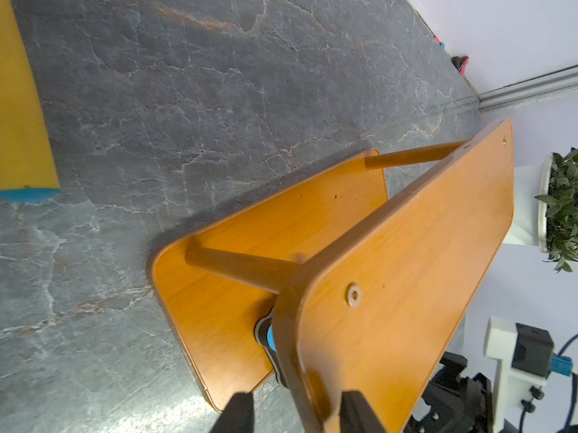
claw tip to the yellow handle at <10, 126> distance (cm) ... 16.3
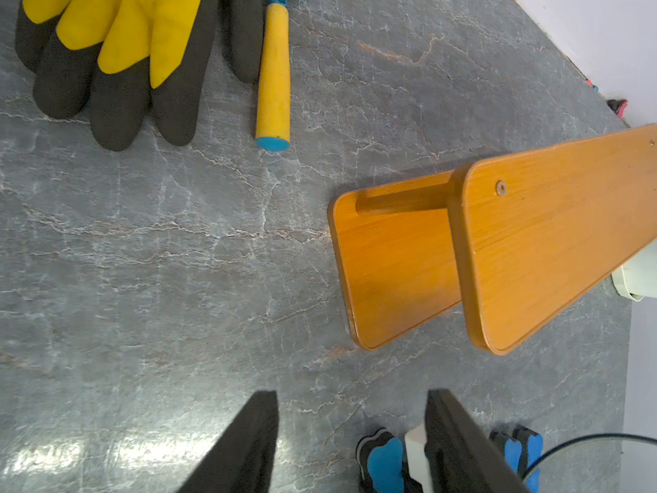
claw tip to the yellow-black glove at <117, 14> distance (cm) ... 22.9
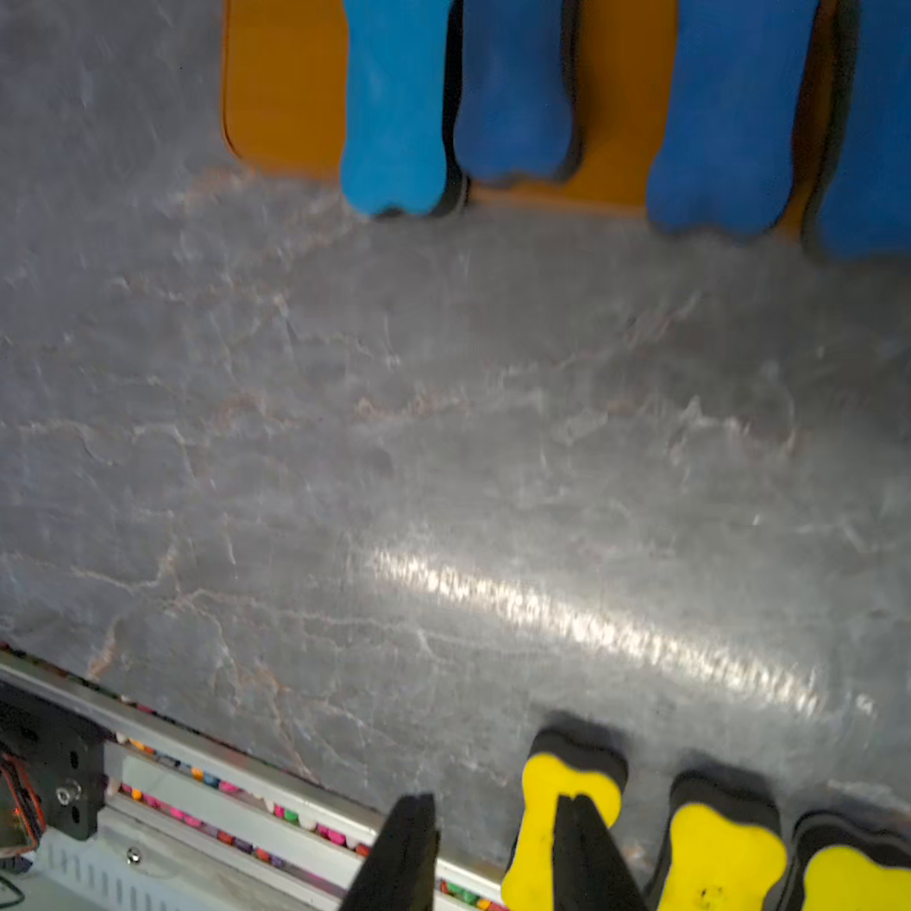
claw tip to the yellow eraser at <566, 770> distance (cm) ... 13.1
